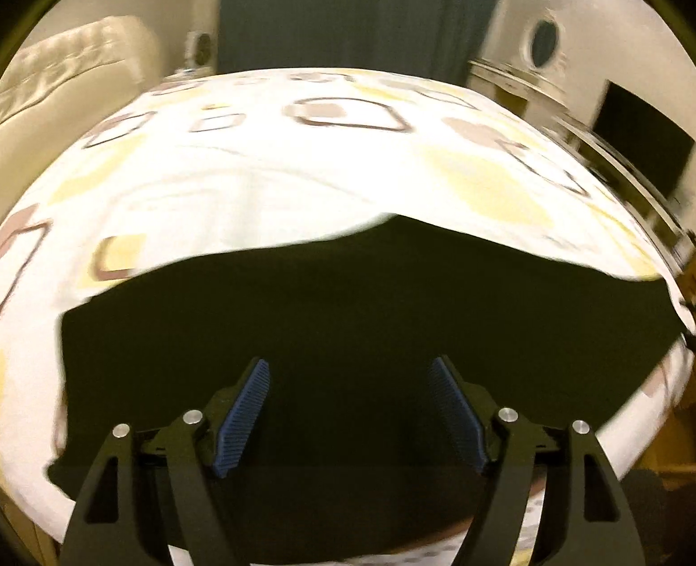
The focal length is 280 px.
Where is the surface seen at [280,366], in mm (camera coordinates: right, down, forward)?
(-41, 50, 154)

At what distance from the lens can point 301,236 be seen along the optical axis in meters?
0.24

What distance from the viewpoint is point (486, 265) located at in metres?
0.22

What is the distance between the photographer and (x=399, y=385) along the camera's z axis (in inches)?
6.04

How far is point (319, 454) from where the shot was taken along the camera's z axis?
12.3 cm

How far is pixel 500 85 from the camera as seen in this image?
1.76 metres

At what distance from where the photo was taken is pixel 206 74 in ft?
4.10

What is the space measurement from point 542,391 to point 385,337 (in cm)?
13.0

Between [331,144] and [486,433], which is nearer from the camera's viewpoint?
[486,433]

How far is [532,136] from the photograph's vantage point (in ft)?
2.33

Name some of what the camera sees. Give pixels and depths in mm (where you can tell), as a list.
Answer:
- bed [257,178]: 303 mm
- dark curtain [357,29]
- black screen [638,146]
- cream tufted headboard [65,65]
- black pants [347,329]: 174 mm

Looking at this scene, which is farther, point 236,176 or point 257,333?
point 236,176

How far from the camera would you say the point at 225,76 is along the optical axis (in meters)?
0.94

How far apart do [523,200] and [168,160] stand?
22.45 inches

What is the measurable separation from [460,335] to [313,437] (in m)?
0.12

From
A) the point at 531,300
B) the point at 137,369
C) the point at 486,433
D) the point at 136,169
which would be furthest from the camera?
the point at 136,169

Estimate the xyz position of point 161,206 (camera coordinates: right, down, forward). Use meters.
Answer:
(-0.221, -0.091, 0.259)

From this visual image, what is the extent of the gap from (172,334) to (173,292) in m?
0.04
